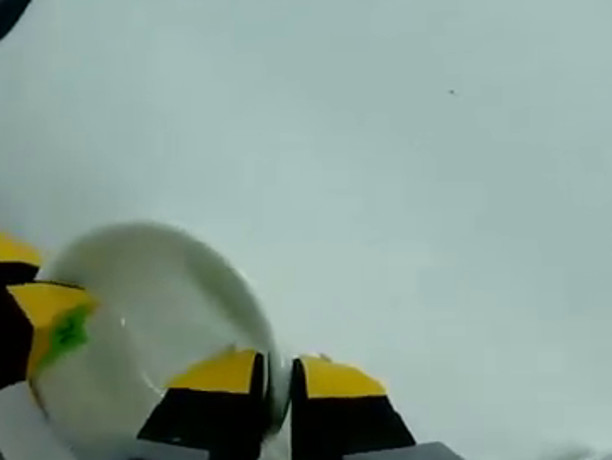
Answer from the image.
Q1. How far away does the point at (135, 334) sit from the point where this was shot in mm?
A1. 139 mm.

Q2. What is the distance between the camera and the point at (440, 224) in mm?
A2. 180 mm.

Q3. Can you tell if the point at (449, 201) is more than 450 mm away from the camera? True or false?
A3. False.

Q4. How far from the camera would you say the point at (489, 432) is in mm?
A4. 153 mm.

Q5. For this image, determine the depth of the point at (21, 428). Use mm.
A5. 147 mm.

